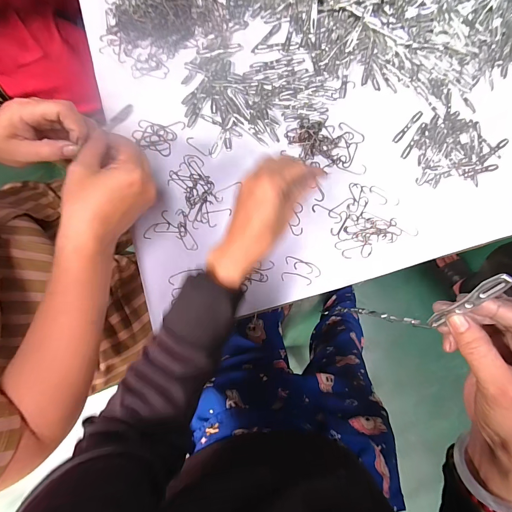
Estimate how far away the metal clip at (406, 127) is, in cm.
46.2
